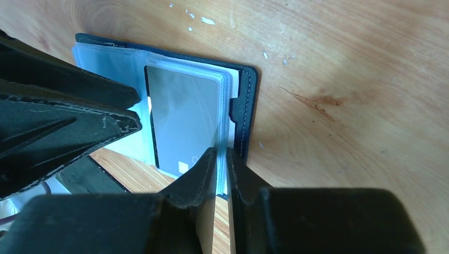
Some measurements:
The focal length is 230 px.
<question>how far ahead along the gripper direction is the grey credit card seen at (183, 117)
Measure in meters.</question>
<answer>0.022 meters</answer>
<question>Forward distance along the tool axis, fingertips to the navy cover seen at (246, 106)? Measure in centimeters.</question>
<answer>1.1 centimeters</answer>
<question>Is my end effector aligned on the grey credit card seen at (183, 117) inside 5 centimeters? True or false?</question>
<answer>True</answer>
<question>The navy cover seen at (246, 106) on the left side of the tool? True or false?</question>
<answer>False</answer>
